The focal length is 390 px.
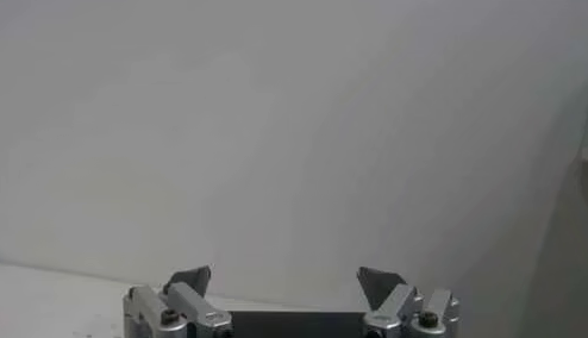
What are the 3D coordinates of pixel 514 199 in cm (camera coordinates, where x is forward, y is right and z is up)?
(55.8, 30.5, -4.3)

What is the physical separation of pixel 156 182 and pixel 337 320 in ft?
1.423

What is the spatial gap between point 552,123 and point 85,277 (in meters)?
0.687

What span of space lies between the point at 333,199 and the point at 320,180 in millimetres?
33

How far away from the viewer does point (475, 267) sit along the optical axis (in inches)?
22.28

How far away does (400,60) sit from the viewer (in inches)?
21.01

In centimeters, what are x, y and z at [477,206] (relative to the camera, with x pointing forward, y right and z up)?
(55.7, 25.5, -5.3)

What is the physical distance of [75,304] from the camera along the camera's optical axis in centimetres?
46.4

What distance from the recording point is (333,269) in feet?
1.833

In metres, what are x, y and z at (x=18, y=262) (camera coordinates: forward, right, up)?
(0.544, -0.410, -0.139)

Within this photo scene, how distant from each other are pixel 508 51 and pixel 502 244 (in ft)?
0.861

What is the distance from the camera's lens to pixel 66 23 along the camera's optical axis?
0.518 metres

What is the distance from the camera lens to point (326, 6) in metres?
0.524

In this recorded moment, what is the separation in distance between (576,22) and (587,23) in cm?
1.4

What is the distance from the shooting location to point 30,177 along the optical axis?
1.752 feet

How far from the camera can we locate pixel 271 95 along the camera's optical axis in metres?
0.533

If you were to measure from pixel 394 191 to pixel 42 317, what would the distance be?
46.9 cm

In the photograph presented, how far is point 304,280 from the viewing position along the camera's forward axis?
55.9 centimetres
